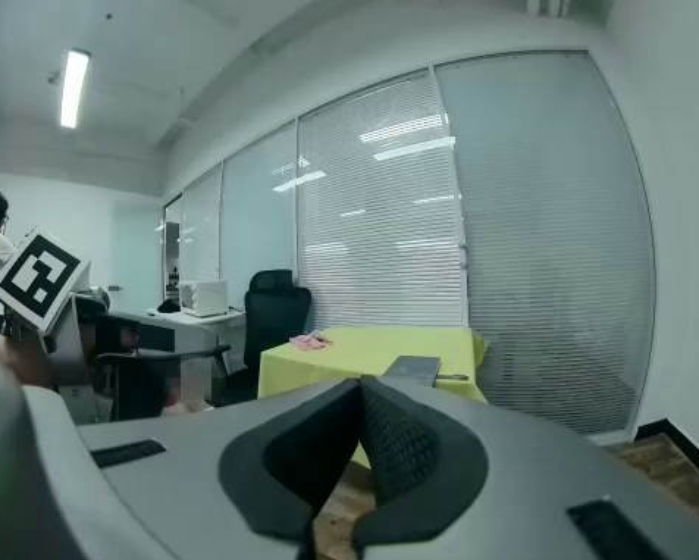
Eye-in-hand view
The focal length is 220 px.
Operator: Tell me how far into the scene the notebook seen at [410, 369] sits, measured from the camera.
A: 0.60 m
B: 0.97 m
Robot: A
Operator: Depth to the spot at pixel [466, 365], please.
A: 0.92 m
B: 0.60 m
C: 0.39 m
Robot: B
Operator: Compare the spot at pixel [235, 288] with the spot at pixel [178, 131]: which one is closer to the camera?
A: the spot at pixel [178, 131]
B: the spot at pixel [235, 288]
Robot: B
Operator: Estimate the depth separation of the spot at pixel [174, 232] relative to the spot at pixel [467, 394].
A: 10.15 m
B: 5.02 m
C: 20.50 m
D: 2.49 m
Robot: D
Operator: Let me check the distance from the spot at pixel [259, 350] to the notebook seen at [410, 369].
A: 1.15 m
B: 1.68 m
Robot: A
